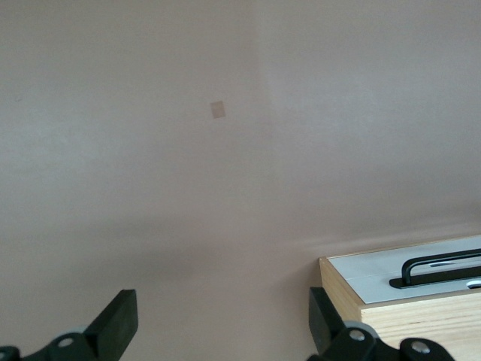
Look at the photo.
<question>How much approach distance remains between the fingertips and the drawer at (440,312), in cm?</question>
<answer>19.2 centimeters forward.</answer>
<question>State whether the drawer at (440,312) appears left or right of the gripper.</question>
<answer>Right for the drawer at (440,312).</answer>
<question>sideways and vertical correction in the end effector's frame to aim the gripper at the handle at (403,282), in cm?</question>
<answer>Shift 24.1 centimeters right and 10.2 centimeters down.</answer>
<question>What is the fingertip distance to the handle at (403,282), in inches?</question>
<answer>Distance is 14.1 inches.</answer>
